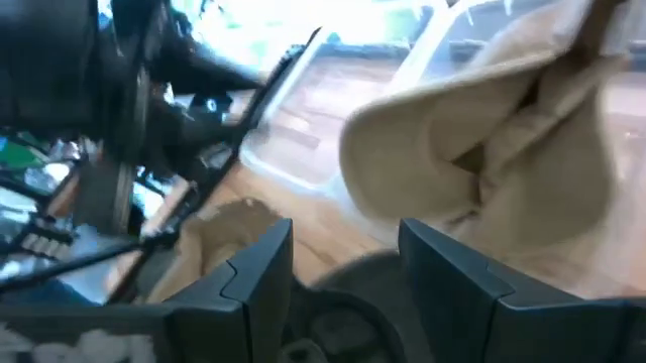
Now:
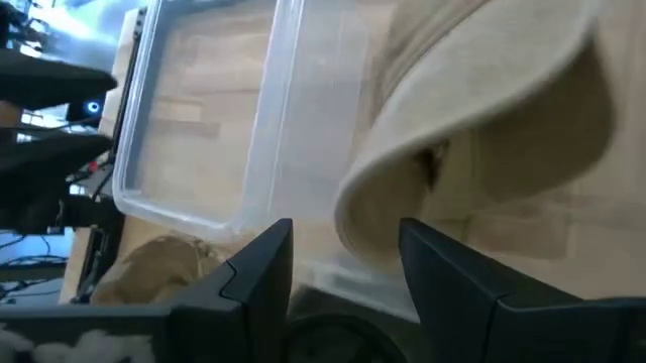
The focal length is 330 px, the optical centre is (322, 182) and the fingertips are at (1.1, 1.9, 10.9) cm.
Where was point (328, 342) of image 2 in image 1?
[345, 322]
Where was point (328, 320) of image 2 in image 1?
[353, 302]
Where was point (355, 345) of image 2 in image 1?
[368, 331]
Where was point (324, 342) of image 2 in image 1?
[342, 321]
